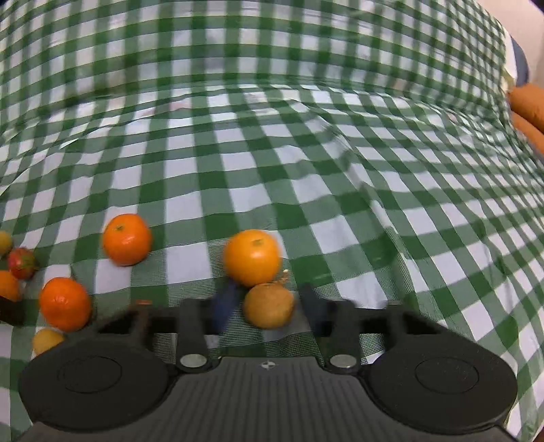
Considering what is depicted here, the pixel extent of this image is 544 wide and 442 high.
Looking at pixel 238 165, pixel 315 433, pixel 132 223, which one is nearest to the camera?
pixel 315 433

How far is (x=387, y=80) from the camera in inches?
18.78

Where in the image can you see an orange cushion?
[530,105]

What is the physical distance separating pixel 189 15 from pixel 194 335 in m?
0.494

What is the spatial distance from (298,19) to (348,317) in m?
0.520

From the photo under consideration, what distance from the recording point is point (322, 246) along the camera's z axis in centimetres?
19.9

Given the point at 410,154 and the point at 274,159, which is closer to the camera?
the point at 274,159

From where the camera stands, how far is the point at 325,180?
0.252 m

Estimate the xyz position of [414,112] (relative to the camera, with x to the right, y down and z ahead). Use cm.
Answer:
(30.4, -24.0, 42.7)

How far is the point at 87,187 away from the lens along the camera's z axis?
228 mm

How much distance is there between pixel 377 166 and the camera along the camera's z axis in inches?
11.11

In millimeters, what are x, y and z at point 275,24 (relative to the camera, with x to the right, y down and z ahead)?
(12, -383, 368)

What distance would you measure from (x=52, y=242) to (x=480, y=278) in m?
0.420

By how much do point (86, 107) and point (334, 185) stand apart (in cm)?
44.8

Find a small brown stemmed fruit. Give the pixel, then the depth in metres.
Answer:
[269, 305], 0.139 metres

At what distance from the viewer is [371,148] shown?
312mm

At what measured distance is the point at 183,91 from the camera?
39.4cm

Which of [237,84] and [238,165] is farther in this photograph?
[237,84]

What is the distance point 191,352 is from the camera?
6.1cm
